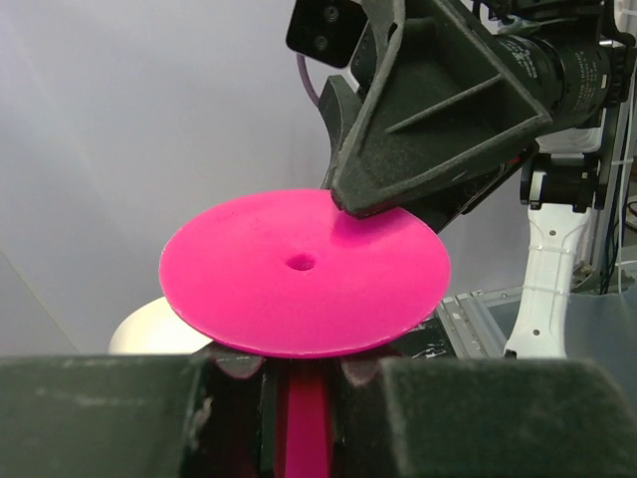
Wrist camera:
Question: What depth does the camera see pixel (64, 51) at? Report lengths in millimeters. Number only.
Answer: 499

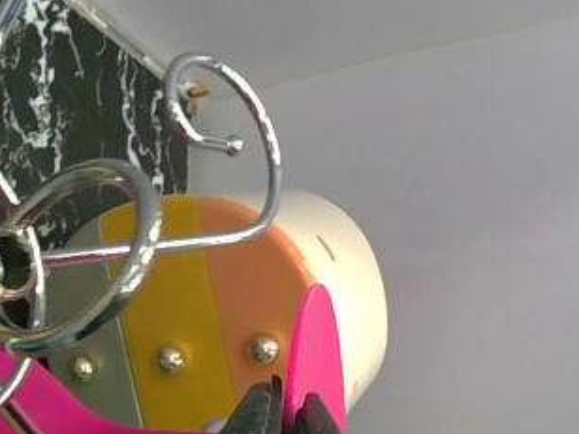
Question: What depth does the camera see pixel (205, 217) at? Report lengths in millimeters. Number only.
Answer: 512

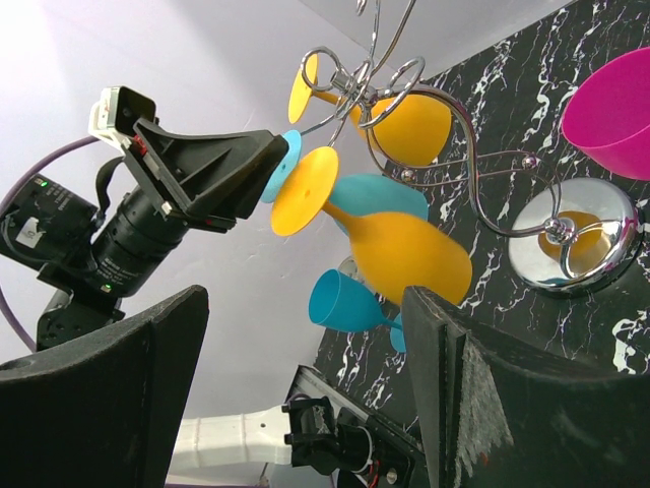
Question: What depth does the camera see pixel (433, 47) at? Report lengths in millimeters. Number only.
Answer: 854

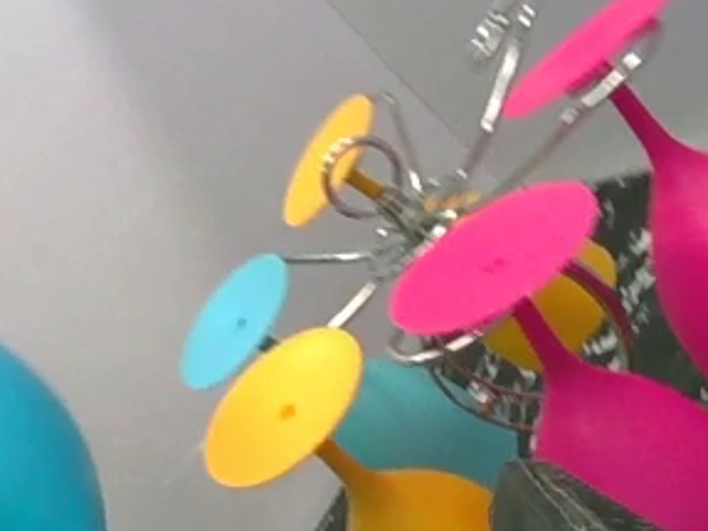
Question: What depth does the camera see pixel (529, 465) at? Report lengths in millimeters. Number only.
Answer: 133

